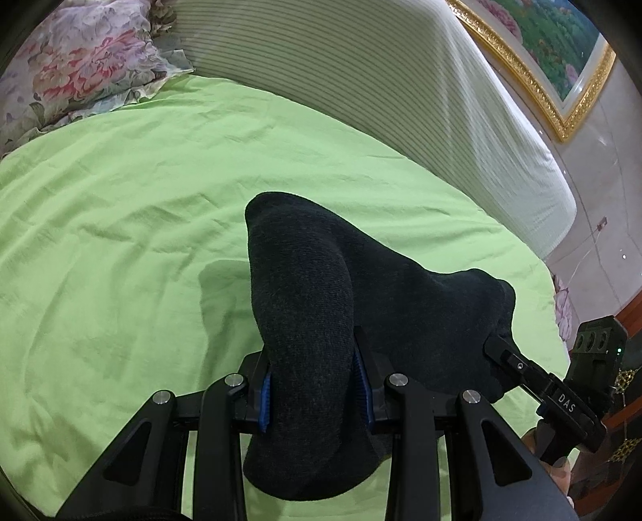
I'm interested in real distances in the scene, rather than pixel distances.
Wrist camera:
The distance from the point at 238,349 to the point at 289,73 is 0.42 meters.
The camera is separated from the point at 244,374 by 0.08 meters.
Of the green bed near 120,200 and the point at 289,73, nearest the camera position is the green bed near 120,200.
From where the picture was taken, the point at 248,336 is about 0.16 meters away.
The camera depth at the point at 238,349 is 0.16 meters.
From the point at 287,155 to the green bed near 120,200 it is 0.21 meters.
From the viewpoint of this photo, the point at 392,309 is 0.14 meters away.
